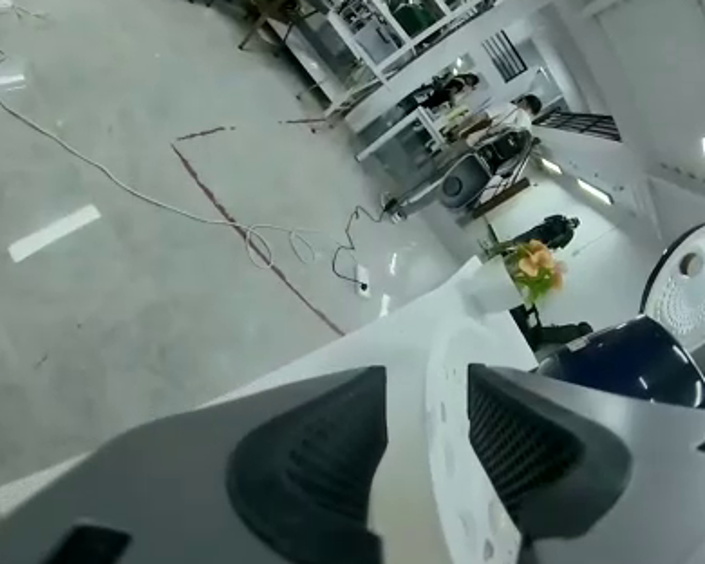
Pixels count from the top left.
Figure out whether point (246, 154) or point (664, 239) is nearer the camera.

Point (246, 154) sits closer.

What's the depth of point (443, 28) in this frame, in m?

Approximately 1.78 meters.

Give the depth of point (346, 197) relative to the camera. Give it in m.

It's roughly 1.84 meters from the lens.

Compute the norm of the vector from point (398, 291) to point (664, 239). Give it in m.

My estimate is 3.75 meters.

how far point (443, 28) from point (246, 154)
Give it in m.

Just about 2.23 meters.

From this vantage point, how far off is point (367, 288), in m?

Approximately 1.54 meters.

What's the distance to point (398, 291) from the camera position, in m?

Depth: 1.78 meters.

